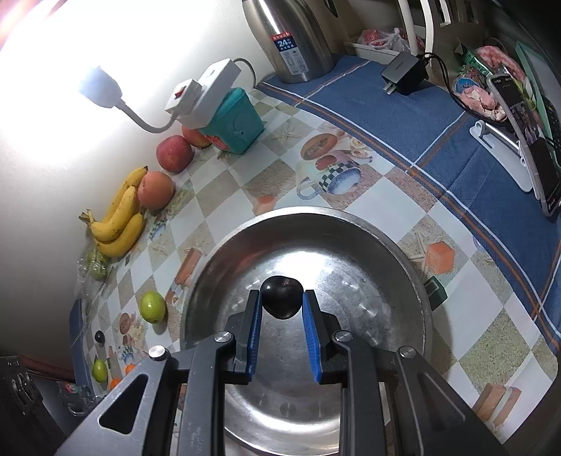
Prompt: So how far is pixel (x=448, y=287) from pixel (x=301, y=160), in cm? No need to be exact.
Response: Estimated: 22 centimeters.

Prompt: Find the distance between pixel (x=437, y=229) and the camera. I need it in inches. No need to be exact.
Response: 6 inches, roughly.

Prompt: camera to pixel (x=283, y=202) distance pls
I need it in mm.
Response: Around 245 millimeters.

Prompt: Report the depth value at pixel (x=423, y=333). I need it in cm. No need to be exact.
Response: Somewhere near 12 centimeters.

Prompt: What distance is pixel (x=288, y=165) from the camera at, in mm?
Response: Estimated at 265 millimeters.

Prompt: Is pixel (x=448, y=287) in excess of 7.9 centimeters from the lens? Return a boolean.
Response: true

